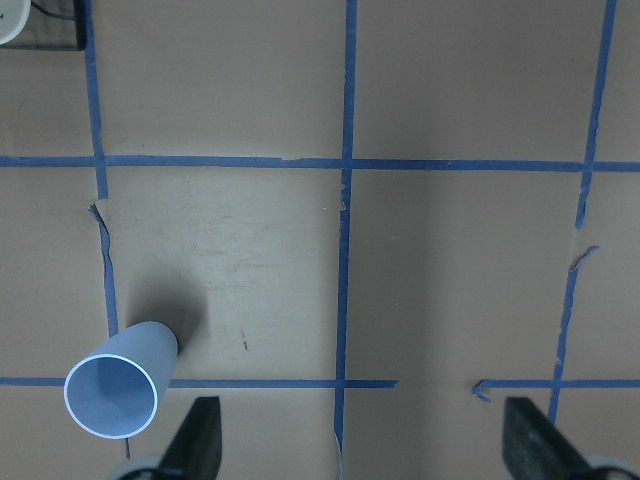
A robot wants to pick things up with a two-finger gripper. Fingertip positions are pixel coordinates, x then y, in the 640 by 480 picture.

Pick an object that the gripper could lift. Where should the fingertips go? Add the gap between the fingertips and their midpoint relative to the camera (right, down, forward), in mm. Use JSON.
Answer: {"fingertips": [[81, 352], [165, 408]], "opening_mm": 90, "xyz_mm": [-181, 129, 418]}

